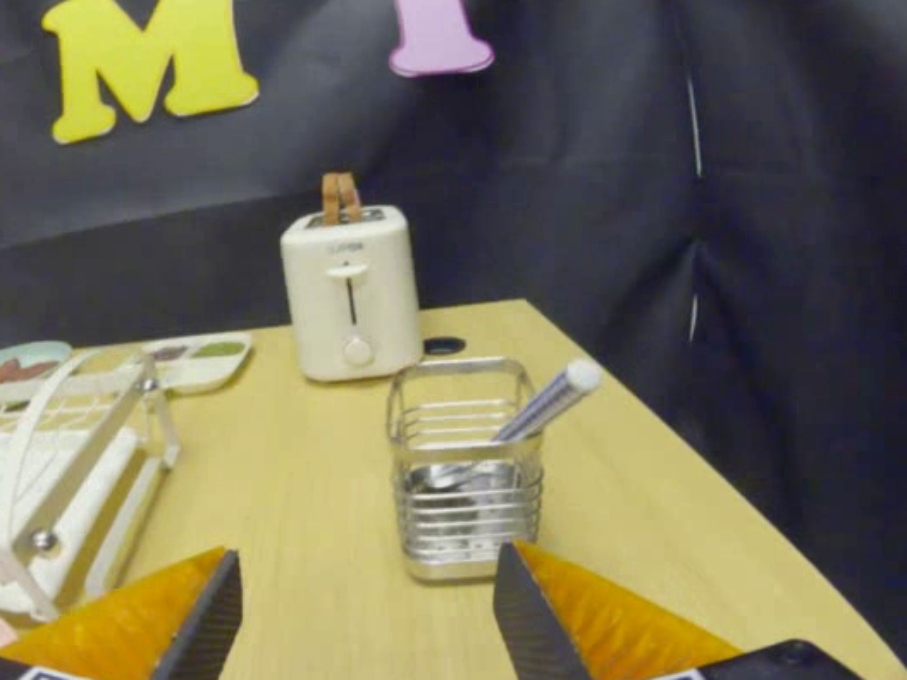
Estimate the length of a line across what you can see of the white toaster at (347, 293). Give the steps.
Physical size ≈ 11.8 cm
Edge pixels: (290, 301), (415, 285)
Size in the image = √((415 - 290)² + (301 - 285)²) = 126 px
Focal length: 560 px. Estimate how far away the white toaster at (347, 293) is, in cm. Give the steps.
Distance from the camera = focal length × physical size / size in the image = 560 × 11.8 / 126 = 52.4 cm
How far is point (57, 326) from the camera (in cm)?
82.6
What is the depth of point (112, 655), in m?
0.081
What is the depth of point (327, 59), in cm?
74.0
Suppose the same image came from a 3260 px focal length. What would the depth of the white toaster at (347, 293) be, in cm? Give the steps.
Distance from the camera = focal length × physical size / size in the image = 3260 × 11.8 / 126 = 305.3 cm
